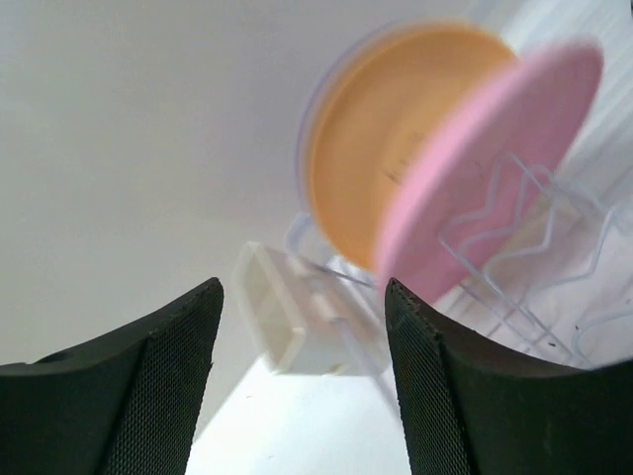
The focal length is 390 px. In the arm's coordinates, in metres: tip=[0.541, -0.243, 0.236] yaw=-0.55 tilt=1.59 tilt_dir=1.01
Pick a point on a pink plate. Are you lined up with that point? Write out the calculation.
Pink plate: pixel (526, 114)
Going straight down, the gripper lands at: (519, 416)
Gap right in the picture ≈ 0.095 m
Gap up in the picture ≈ 0.120 m
Picture right, in the arm's axes = (cos(yaw), sin(yaw)) = (cos(-0.55), sin(-0.55)) = (0.853, -0.523)
Picture up, in the arm's axes = (-sin(yaw), cos(yaw)) = (0.523, 0.853)
Move = gap right · picture right + gap up · picture up = 0.095 · (0.853, -0.523) + 0.120 · (0.523, 0.853) = (0.144, 0.053) m
Goal = tip + move = (0.541, -0.243) + (0.144, 0.053) = (0.685, -0.190) m
Length of the move = √(0.144² + 0.053²) = 0.153 m
Lined up (within 0.02 m)? 0.153 ≥ 0.02, so no
